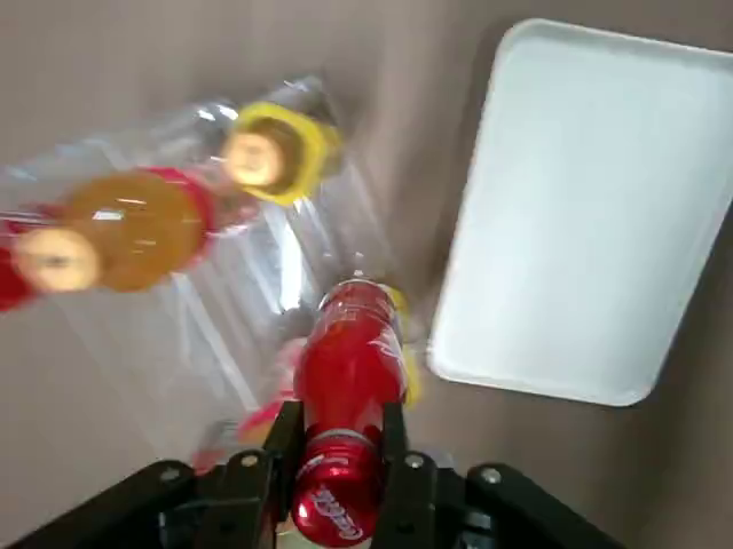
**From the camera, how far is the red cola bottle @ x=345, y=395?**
It's 15.2 cm away.

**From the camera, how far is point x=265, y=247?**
It's 50.1 cm away.

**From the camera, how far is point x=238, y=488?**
It's 9.6 cm away.

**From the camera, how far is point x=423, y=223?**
It's 49.0 cm away.

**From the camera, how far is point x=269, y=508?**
It's 10.3 cm away.

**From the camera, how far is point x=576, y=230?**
It's 48.8 cm away.

